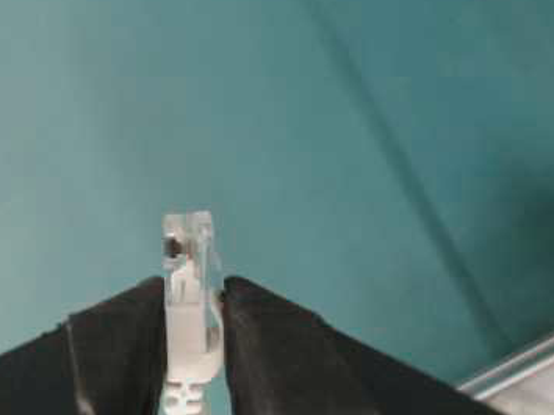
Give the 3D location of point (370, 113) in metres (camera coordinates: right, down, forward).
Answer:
(0.022, -0.022, 0.242)

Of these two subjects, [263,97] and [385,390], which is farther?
[263,97]

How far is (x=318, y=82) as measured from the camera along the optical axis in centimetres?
24.4

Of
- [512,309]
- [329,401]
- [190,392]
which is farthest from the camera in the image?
[512,309]

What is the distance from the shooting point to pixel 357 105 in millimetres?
242

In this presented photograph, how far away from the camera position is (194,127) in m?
0.25

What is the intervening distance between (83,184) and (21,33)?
0.137 feet

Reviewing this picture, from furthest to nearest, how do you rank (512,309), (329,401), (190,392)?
(512,309)
(190,392)
(329,401)

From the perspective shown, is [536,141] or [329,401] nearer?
[329,401]

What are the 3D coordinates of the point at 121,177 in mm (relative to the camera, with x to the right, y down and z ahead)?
(-38, -7, 249)

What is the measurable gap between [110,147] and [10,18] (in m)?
0.04

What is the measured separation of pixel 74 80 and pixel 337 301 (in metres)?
0.09

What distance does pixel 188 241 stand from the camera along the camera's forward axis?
0.518 ft

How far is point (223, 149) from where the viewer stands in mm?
246

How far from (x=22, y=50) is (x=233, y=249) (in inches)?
2.91

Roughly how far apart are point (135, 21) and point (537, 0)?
95mm

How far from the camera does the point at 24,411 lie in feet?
0.28

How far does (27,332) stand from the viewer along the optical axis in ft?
0.82

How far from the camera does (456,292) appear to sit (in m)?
0.24

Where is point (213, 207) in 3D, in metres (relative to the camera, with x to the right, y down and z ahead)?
(-0.015, 0.000, 0.246)

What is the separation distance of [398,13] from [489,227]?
5.4 centimetres

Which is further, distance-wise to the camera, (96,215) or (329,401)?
(96,215)

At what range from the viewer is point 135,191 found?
0.25 m
